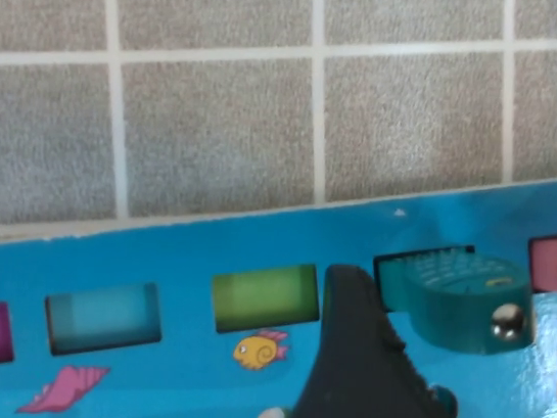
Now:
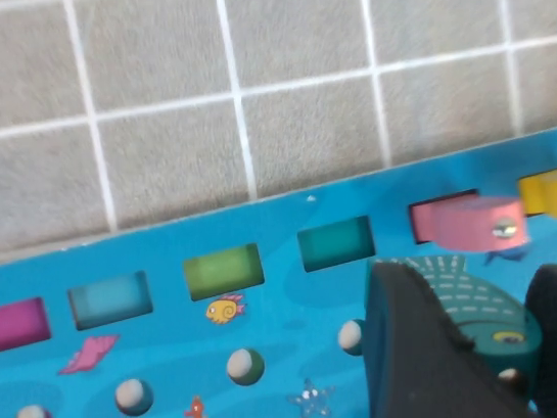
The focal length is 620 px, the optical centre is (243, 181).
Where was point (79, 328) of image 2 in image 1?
[54, 352]
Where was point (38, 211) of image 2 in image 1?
[20, 176]
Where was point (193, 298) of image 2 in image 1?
[219, 330]
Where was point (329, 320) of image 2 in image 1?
hidden
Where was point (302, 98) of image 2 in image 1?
[407, 70]
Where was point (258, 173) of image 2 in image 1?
[330, 165]
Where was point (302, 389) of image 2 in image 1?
out of view
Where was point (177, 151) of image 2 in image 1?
[224, 120]
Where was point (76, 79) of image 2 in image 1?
out of view
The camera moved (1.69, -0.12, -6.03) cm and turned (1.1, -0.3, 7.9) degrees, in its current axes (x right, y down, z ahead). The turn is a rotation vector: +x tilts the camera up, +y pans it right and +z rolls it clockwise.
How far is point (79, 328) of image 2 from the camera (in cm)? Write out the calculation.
In image 1: (54, 352)
Lens distortion: small
With the camera's turn undone = (54, 352) rotated by (-1.1, 0.3, -7.9) degrees = (83, 389)
Disparity in y = 389 − 328 = 61 px
Pixels from centre = 389 − 181 = 208 px
Depth = (focal length × move down − pixels from centre × move ahead) ÷ disparity = (620 × (-0.12) − 208 × (-6.03)) ÷ 61 = (-74.4 − (-1254.24)) ÷ 61 = 1179.84 ÷ 61 = 19.3 cm
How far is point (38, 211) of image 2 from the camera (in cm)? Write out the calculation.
In image 1: (20, 176)
Lens distortion: small
With the camera's turn undone = (20, 176) rotated by (-1.1, 0.3, -7.9) degrees = (26, 218)
Disparity in x = 26 − 38 = -12 px
Pixels from centre = 26 − 243 = -217 px
Depth = (focal length × move right − pixels from centre × move ahead) ÷ disparity = (620 × 1.69 − (-217) × (-6.03)) ÷ (-12) = (1047.8 − 1308.51) ÷ (-12) = -260.71 ÷ (-12) = 21.7 cm
